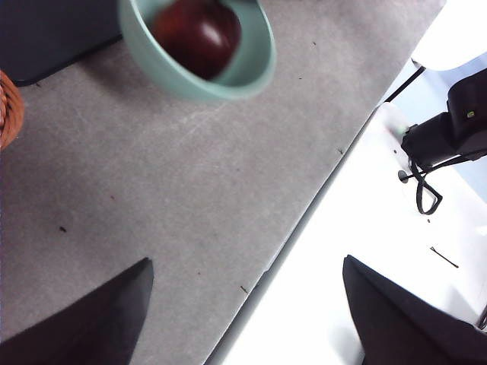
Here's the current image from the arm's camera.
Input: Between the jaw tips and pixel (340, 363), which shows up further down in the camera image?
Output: Pixel (340, 363).
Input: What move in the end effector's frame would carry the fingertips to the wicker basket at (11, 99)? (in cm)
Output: Left 14.8 centimetres; up 4.5 centimetres; forward 11.3 centimetres.
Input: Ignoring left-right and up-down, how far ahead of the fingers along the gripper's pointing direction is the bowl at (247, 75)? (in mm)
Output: 208 millimetres.
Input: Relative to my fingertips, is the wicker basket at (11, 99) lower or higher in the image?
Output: Higher.
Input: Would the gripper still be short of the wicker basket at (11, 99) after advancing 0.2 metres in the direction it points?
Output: Nope.
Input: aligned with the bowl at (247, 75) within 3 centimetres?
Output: Nope.
